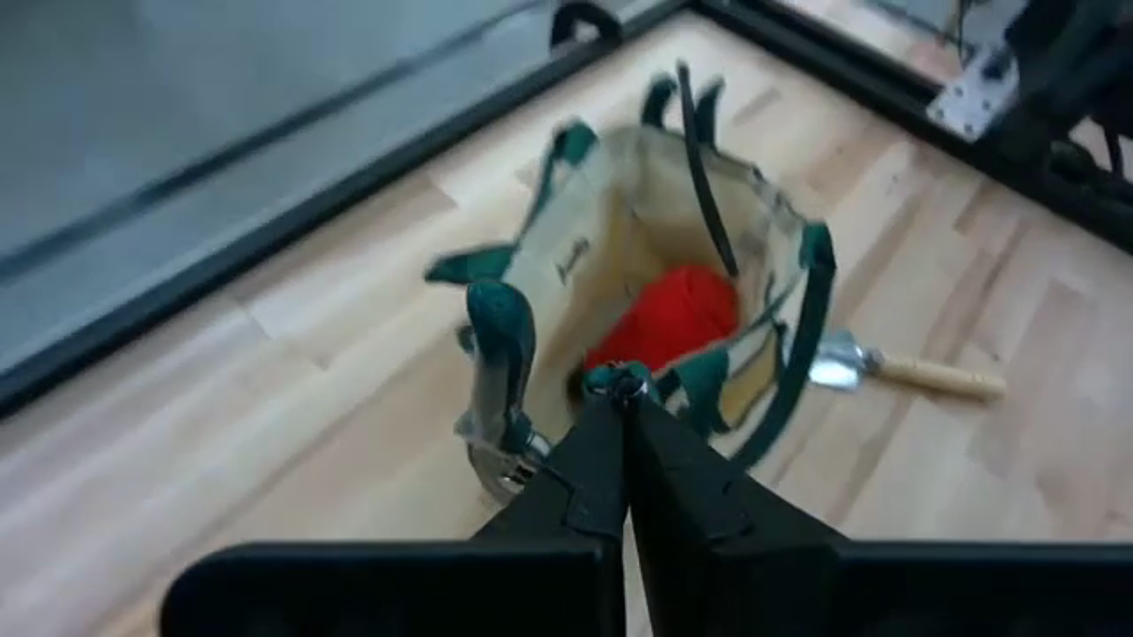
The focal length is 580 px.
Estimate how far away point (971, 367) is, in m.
0.42
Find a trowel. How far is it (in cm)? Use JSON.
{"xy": [847, 361], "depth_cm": 41.3}
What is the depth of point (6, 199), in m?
1.47
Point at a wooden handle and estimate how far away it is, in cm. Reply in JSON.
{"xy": [926, 374], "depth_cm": 40.5}
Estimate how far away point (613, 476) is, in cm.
7.4
